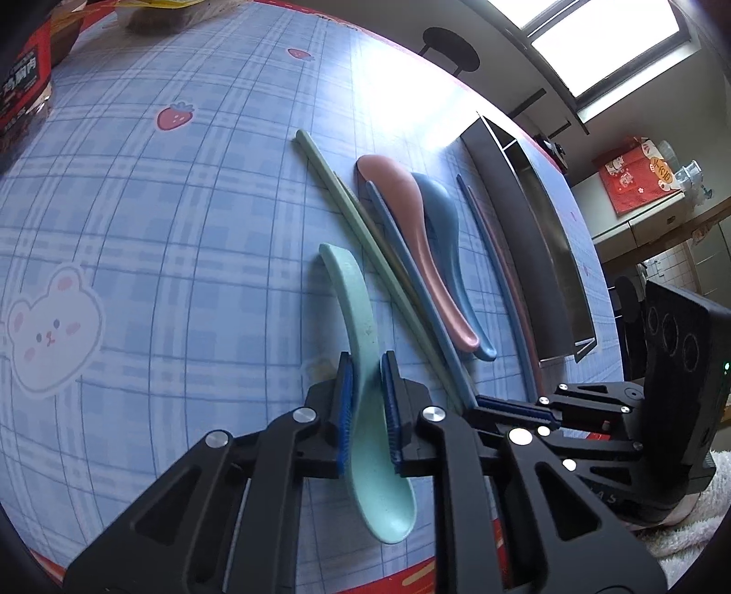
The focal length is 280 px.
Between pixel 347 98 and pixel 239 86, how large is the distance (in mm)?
95

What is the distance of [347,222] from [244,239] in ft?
0.196

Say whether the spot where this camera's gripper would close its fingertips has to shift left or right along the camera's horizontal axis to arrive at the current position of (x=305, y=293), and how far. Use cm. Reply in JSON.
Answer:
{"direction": "left", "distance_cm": 2.8}

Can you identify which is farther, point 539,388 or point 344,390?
point 539,388

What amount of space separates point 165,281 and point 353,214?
4.11 inches

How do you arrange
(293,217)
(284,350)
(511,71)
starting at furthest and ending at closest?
(511,71)
(293,217)
(284,350)

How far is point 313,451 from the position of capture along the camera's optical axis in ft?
0.217

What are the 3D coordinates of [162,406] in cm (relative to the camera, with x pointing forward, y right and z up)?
(8.3, -8.0, -4.4)

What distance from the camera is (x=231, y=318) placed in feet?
0.361

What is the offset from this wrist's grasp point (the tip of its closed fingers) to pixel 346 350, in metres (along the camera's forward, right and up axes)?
(0.002, -0.009, 0.008)

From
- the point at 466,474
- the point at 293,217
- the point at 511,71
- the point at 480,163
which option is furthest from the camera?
the point at 511,71

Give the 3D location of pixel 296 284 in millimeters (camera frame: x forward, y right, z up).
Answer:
(130, -32, 4)

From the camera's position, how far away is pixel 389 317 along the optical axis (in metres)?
0.151

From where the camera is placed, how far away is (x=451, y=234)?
0.181 meters

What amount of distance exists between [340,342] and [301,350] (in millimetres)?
20

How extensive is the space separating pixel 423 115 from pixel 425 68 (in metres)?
0.195

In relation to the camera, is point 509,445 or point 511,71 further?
point 511,71

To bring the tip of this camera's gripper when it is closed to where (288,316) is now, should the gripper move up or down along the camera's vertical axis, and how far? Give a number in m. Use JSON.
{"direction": "up", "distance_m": 0.024}

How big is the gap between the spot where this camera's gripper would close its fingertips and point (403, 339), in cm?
3.1

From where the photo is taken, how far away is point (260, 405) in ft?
0.342

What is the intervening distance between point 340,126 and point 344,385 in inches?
7.12

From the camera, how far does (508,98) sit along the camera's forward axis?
3.490ft

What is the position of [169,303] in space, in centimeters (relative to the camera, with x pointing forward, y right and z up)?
(9.7, -8.2, -0.4)

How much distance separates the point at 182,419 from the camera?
0.282 ft

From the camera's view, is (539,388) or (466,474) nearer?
(466,474)

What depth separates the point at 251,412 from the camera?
0.102 m

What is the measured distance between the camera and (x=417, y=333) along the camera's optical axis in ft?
0.504
